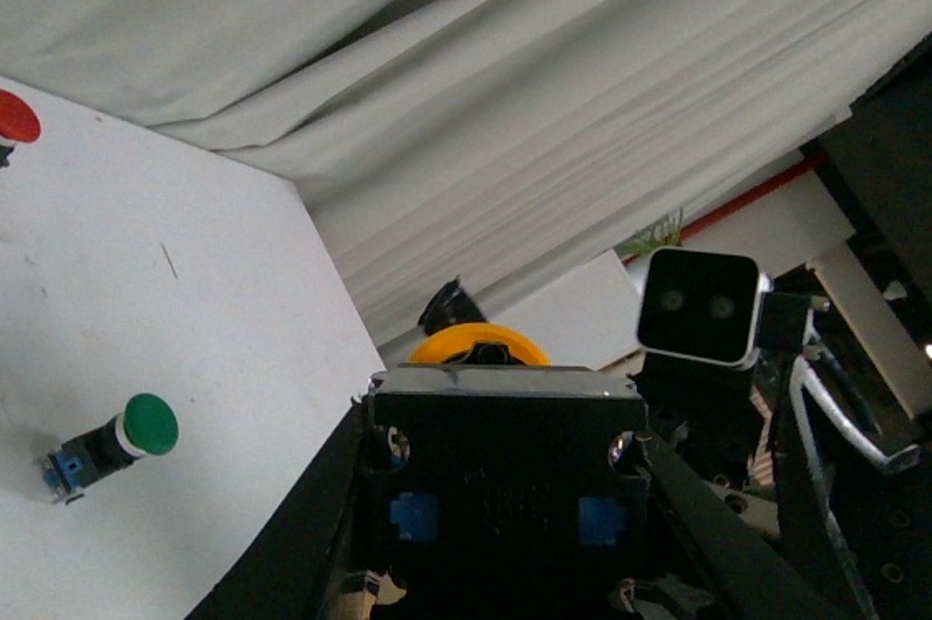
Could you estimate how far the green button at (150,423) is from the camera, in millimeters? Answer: About 381 mm from the camera.
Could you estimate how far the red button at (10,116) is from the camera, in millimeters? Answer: About 404 mm from the camera.
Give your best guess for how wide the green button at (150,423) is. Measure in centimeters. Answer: It's about 3.7 cm across.
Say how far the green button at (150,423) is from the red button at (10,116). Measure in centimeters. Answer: Close to 20.8 cm.
